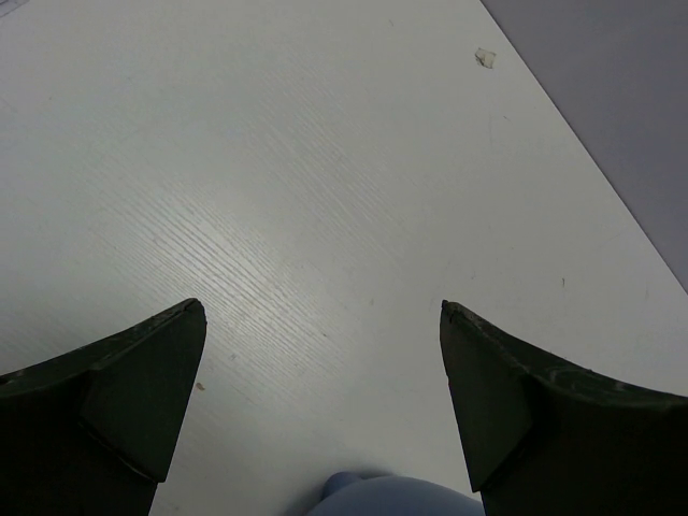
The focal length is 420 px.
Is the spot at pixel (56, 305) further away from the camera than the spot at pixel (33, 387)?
Yep
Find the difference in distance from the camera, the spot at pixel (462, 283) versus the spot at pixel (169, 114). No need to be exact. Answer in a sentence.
The spot at pixel (462, 283) is 108 mm farther back.
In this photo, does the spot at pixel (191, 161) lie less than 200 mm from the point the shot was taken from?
Nope
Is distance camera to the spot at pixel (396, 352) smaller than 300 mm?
Nope
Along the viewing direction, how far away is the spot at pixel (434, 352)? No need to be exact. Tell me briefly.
About 387 mm from the camera.
